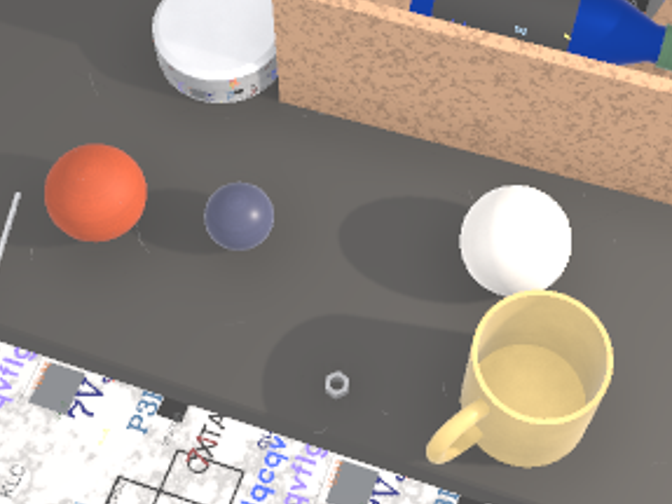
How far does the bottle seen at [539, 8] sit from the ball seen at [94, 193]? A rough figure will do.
That's roughly 30 centimeters.

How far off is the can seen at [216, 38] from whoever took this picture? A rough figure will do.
Maybe 82 centimeters.

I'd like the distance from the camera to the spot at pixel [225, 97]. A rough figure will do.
The spot at pixel [225, 97] sits about 83 centimeters away.

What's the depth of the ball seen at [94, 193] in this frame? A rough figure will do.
Estimated at 75 centimeters.

